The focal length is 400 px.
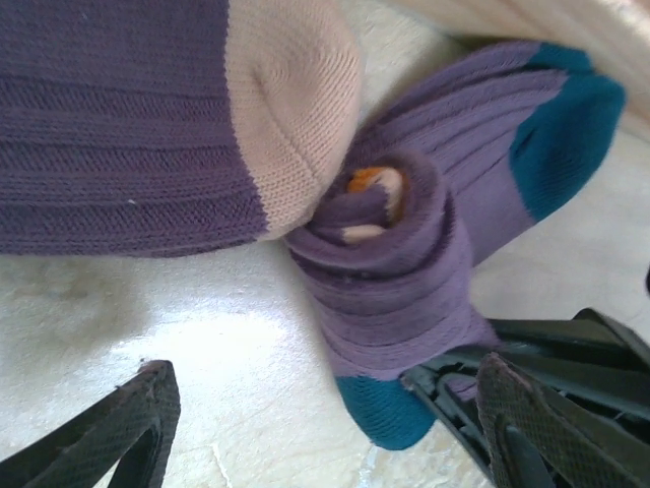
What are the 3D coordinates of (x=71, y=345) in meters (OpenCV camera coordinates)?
(-0.066, 0.027, 0.103)

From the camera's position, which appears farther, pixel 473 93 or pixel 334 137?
pixel 473 93

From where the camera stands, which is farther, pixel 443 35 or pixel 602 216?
pixel 602 216

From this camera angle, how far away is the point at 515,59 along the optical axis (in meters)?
0.130

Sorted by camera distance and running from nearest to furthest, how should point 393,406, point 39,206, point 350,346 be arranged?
point 39,206, point 350,346, point 393,406

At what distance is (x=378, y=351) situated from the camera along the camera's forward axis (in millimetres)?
115

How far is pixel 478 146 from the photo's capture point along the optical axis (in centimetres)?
14.3

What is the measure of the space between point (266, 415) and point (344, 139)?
0.102 metres

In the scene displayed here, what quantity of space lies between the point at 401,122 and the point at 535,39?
0.178 ft

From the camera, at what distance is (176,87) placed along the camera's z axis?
8.9 centimetres

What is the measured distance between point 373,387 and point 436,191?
0.073m

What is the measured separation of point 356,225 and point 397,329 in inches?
1.26

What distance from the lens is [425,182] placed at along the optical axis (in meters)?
0.101

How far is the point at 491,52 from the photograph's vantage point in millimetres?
127

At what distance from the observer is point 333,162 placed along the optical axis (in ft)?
0.315

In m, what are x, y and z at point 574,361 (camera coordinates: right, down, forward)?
(0.093, 0.044, 0.143)

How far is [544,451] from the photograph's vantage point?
0.070 meters
